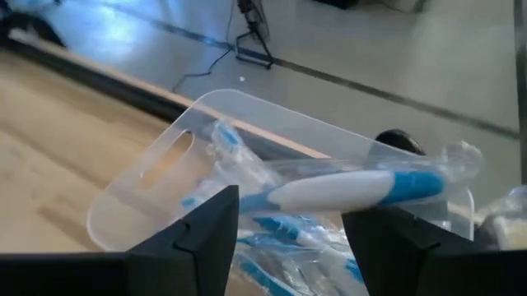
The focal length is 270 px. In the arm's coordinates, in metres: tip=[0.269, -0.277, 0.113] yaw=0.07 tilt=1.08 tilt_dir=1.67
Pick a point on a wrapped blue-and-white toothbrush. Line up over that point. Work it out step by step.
Wrapped blue-and-white toothbrush: pixel (346, 191)
Spot straight below the gripper: (292, 242)
Gap right in the picture ≈ 0.014 m
Gap up in the picture ≈ -0.016 m, after correcting for the viewing angle (in raw pixels, the point is above the landing spot)
Picture right, in the arm's axes = (cos(yaw), sin(yaw)) = (cos(0.07), sin(0.07)) = (0.998, 0.070)
Picture up, in the arm's axes = (-sin(yaw), cos(yaw)) = (-0.070, 0.998)
Move = gap right · picture right + gap up · picture up = 0.014 · (0.998, 0.070) + (-0.016) · (-0.070, 0.998) = (0.015, -0.015) m
New position = tip + move = (0.269, -0.277) + (0.015, -0.015) = (0.284, -0.292) m
Distance to move = √(0.015² + (-0.015)²) = 0.021 m
Lined up before moving (within 0.02 m)? 0.021 ≥ 0.02, so no
